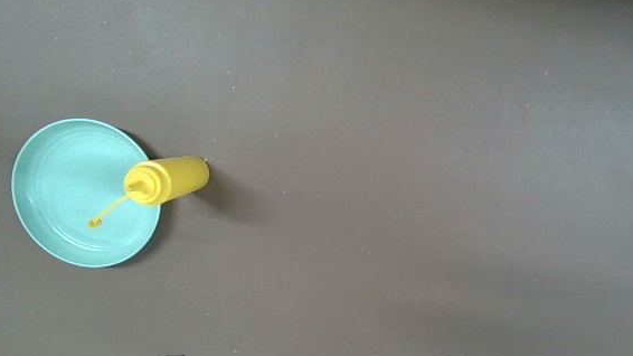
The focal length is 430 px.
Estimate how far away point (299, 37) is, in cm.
55.6
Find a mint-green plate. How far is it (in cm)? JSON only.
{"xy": [71, 167], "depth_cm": 58.0}
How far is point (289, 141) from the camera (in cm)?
57.6
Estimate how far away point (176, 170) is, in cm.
49.9
